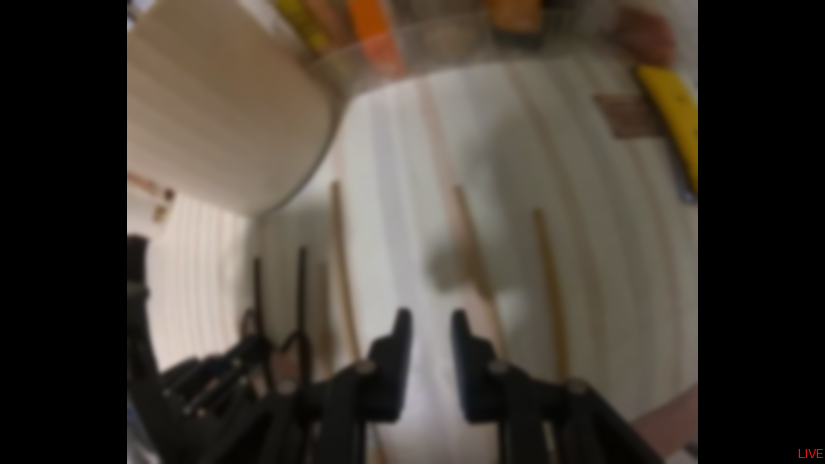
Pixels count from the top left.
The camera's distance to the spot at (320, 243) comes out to nineteen centimetres.
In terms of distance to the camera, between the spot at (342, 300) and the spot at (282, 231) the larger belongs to the spot at (282, 231).
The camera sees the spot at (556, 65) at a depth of seventeen centimetres.
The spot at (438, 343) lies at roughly fifteen centimetres from the camera.
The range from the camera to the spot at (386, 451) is fourteen centimetres.
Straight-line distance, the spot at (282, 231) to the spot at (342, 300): eight centimetres.
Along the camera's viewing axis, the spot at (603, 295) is thirteen centimetres out.
